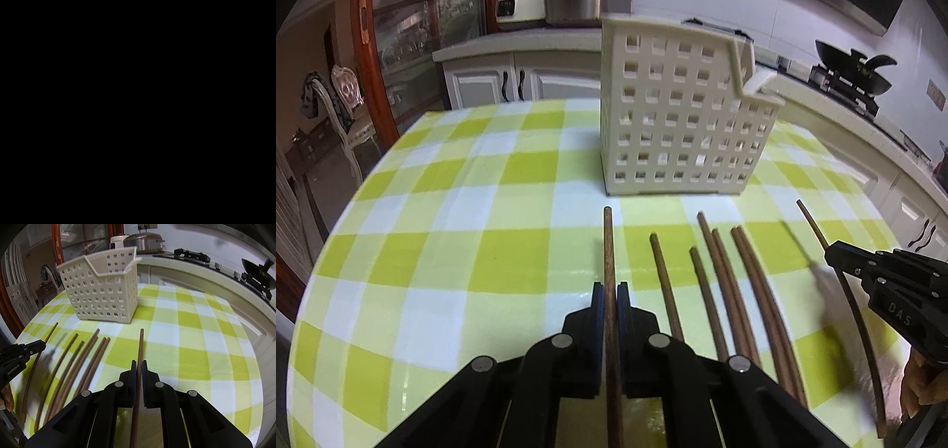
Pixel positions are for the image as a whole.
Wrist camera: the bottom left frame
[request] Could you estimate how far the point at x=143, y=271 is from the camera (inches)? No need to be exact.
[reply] I'd say 20 in.
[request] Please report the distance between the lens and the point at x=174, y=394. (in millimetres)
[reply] That's 67 mm.
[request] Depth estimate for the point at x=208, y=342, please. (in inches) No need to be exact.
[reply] The camera is 7 in from the point at x=208, y=342.
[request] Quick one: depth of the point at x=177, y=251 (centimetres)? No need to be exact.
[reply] 46 cm.
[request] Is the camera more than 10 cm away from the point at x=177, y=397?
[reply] Nope.
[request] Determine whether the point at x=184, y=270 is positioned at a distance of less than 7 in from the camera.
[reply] Nope.
